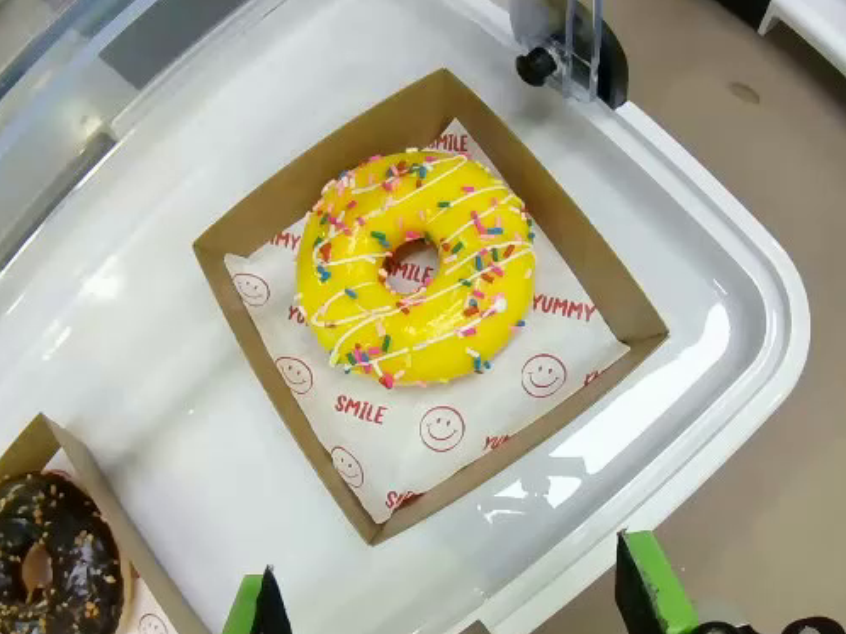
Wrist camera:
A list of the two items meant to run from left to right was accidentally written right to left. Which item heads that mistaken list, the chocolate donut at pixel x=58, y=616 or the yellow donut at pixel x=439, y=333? The yellow donut.
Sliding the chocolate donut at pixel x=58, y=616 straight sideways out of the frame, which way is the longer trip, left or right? Right.
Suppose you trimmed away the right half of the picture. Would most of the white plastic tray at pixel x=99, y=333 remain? Yes.
